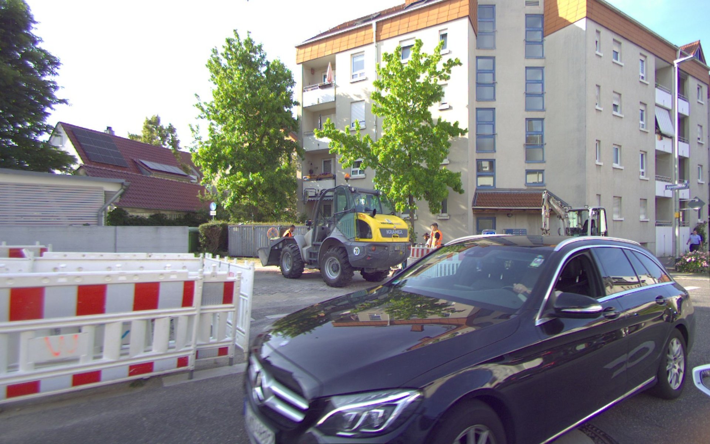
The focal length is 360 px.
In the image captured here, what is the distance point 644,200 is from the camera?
2217cm

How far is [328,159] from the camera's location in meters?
24.5

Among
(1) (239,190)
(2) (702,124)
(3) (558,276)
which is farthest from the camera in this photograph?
(2) (702,124)

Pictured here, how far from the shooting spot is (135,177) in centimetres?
2217

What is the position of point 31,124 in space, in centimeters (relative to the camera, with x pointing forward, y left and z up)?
(1362, 1221, 361)

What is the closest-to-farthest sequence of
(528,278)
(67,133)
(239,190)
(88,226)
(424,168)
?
(528,278), (88,226), (424,168), (239,190), (67,133)

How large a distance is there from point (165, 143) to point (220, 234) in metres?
29.3

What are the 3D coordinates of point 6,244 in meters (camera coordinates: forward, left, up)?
(6.08, 5.87, -0.32)

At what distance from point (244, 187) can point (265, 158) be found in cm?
246

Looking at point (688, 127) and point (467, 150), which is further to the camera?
point (688, 127)

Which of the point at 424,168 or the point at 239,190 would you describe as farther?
the point at 239,190

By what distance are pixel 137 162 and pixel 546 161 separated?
3063cm

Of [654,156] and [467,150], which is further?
[654,156]

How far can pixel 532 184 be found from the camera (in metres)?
20.3

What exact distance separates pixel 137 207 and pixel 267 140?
27.4 ft

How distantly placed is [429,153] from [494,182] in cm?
630

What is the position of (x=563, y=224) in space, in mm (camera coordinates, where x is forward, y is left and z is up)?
(15169, -8562, -6)

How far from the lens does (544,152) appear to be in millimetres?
20250

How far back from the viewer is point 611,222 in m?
20.1

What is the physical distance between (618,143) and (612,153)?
2.31 ft

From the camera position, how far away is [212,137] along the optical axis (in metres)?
19.4

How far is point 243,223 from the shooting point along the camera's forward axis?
18.1m

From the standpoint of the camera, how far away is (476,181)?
74.5 feet
